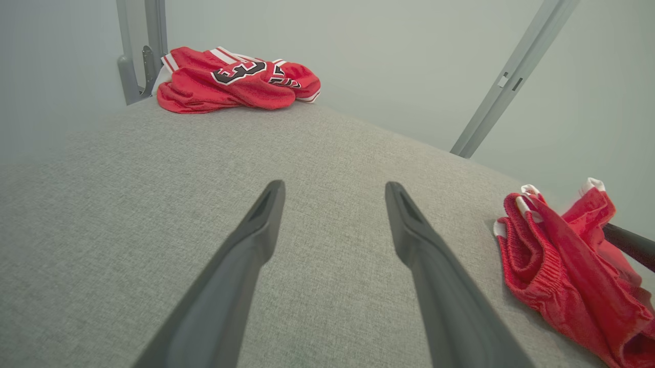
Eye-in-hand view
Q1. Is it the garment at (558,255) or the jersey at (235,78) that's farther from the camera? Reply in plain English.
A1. Comparing the jersey at (235,78) and the garment at (558,255), the more distant object is the jersey.

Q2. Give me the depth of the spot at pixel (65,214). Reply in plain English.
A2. The camera's distance to the spot at pixel (65,214) comes out to 7.3 inches.

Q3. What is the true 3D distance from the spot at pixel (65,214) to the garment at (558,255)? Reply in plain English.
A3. The distance separating the spot at pixel (65,214) and the garment at (558,255) is roughly 16.1 inches.

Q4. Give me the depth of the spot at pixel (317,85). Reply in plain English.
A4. The depth of the spot at pixel (317,85) is 18.9 inches.

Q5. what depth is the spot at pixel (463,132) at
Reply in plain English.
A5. In camera coordinates, the spot at pixel (463,132) has a depth of 28.9 inches.

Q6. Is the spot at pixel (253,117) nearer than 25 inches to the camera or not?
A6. yes

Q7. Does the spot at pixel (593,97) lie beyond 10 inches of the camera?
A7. yes

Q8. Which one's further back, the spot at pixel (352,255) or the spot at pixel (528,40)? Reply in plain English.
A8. Depth comparison of the spot at pixel (352,255) and the spot at pixel (528,40): the farther is the spot at pixel (528,40).

